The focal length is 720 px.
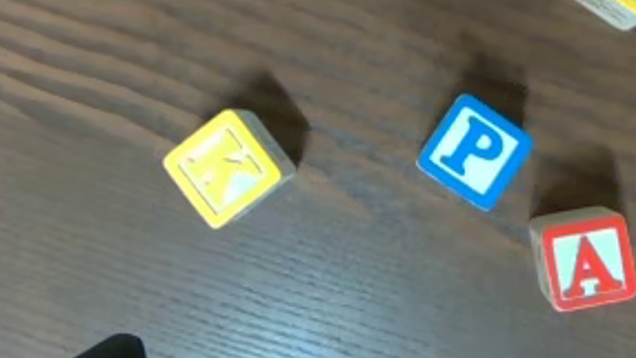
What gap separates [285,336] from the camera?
285 mm

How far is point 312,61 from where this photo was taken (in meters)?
0.277

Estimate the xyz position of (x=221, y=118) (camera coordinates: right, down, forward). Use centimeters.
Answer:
(-3.2, -2.1, 25.2)

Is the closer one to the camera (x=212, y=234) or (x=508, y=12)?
(x=508, y=12)

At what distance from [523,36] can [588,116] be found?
0.129 feet

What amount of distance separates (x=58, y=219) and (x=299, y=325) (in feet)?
0.326

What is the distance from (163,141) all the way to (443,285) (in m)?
0.120

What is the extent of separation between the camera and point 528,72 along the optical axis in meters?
0.265

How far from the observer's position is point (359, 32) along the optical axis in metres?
0.274

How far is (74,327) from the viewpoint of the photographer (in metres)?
0.296

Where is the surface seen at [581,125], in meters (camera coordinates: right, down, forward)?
(0.100, -0.020, 0.264)

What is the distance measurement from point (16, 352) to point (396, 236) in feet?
0.493

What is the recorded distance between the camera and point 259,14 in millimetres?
279

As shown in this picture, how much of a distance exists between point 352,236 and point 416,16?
8.7 centimetres

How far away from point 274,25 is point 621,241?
0.150 meters

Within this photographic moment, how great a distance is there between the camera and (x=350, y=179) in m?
0.278

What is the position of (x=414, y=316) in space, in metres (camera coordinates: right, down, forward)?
(0.037, 0.052, 0.277)

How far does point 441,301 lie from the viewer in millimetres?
276

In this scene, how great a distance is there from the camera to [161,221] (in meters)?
0.289

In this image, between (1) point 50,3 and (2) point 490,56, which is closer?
(2) point 490,56
